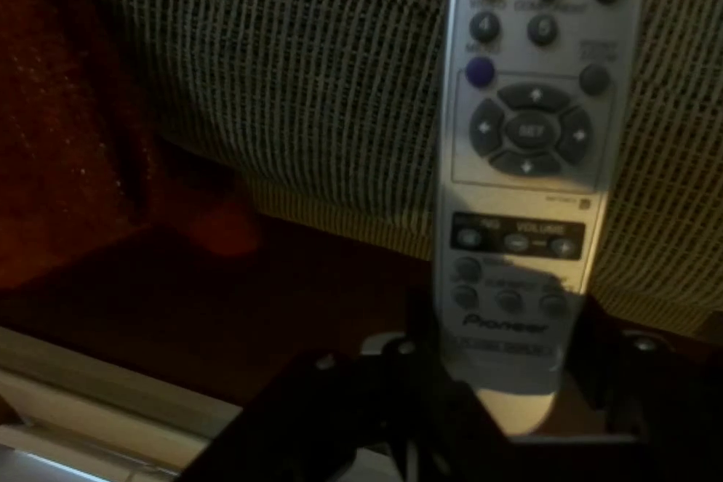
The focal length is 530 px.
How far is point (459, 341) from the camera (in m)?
0.153
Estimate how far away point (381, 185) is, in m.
0.272
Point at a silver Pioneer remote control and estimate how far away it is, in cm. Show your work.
Position in the image: (538, 52)
Endpoints: (436, 202), (603, 215)
Size in the image = sqrt((603 - 436)**2 + (215 - 202)**2) = 168 px
True size ~ 4.1 cm
Depth = focal length * true size / size in the image = 530 * 4.1 / 168 = 12.9 cm
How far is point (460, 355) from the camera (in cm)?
15.5
